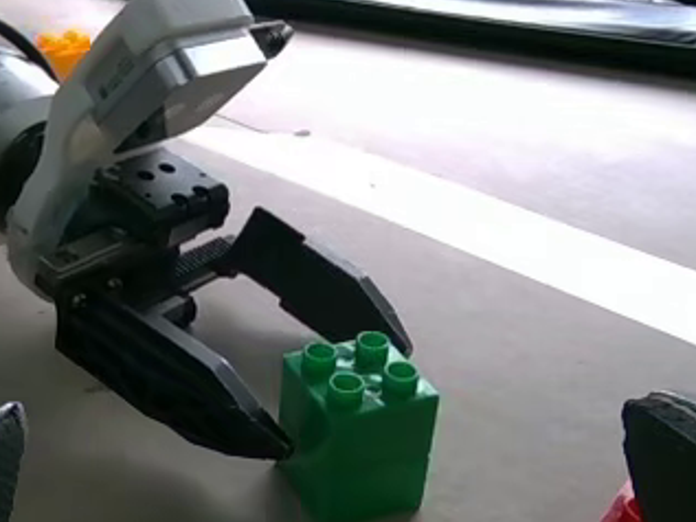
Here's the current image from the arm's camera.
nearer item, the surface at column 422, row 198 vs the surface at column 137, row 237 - the surface at column 137, row 237
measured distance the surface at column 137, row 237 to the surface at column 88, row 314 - 0.028 m
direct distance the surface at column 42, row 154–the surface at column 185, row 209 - 0.046 m
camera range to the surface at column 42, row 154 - 0.256 m
